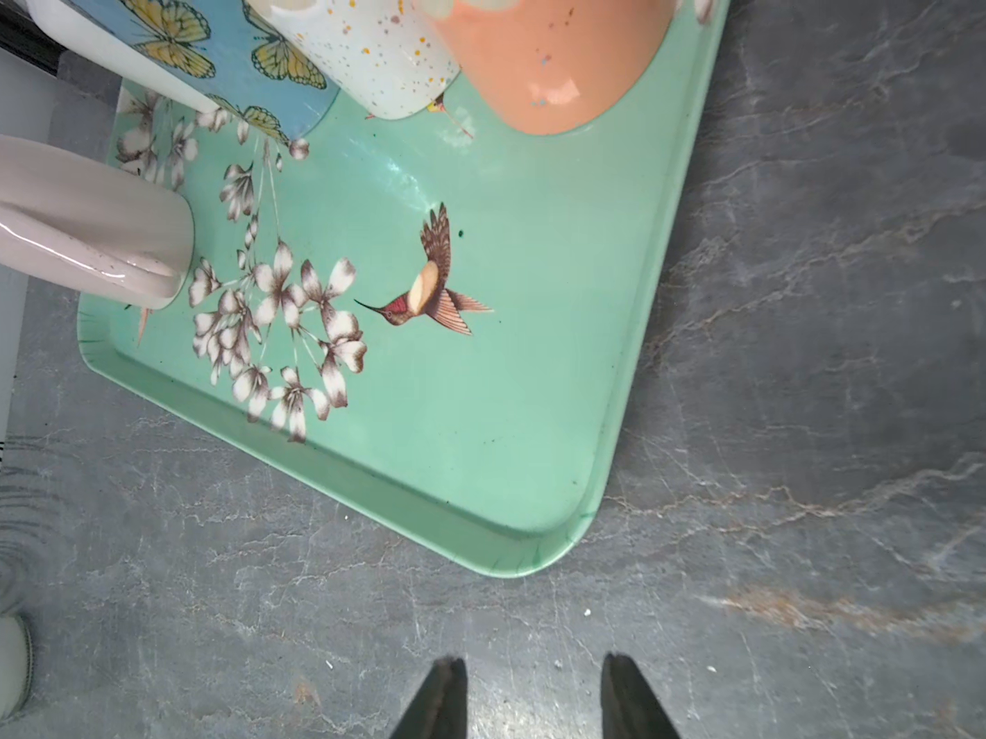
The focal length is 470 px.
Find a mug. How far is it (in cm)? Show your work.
Position in the image: (50, 212)
Edges: (39, 278), (80, 157)
Apparent size = √((80 − 39)² + (278 − 157)²) = 128 px
Physical size ≈ 7.2 cm
Depth = focal length × physical size ÷ apparent size = 470 × 7.2 ÷ 128 = 26.4 cm
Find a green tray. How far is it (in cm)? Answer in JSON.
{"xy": [466, 446], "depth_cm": 20.9}
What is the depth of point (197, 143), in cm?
33.1
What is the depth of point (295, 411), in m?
0.263
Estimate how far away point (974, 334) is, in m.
0.136
